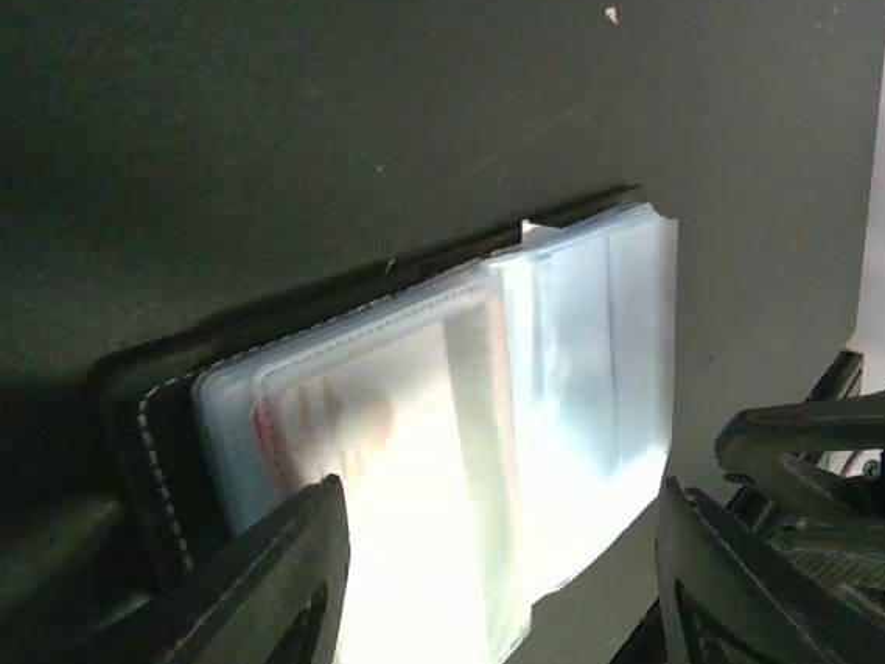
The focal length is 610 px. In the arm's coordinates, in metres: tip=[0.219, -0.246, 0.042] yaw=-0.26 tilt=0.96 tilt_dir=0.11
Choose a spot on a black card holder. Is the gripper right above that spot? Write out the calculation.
Black card holder: at (143, 391)
Spot straight below the gripper: (388, 473)
Offset right in the picture ≈ -0.037 m
Offset up in the picture ≈ 0.022 m
Picture right, in the arm's axes = (cos(yaw), sin(yaw)) = (cos(-0.26), sin(-0.26)) = (0.966, -0.257)
Picture up, in the arm's axes = (-sin(yaw), cos(yaw)) = (0.257, 0.966)
Move = offset right × picture right + offset up × picture up = -0.037 × (0.966, -0.257) + 0.022 × (0.257, 0.966) = (-0.030, 0.031) m
Goal = tip + move = (0.219, -0.246) + (-0.030, 0.031) = (0.189, -0.215) m
Distance to move = √((-0.030)² + 0.031²) = 0.043 m
Lined up (within 0.02 m)? 0.043 ≥ 0.02, so no
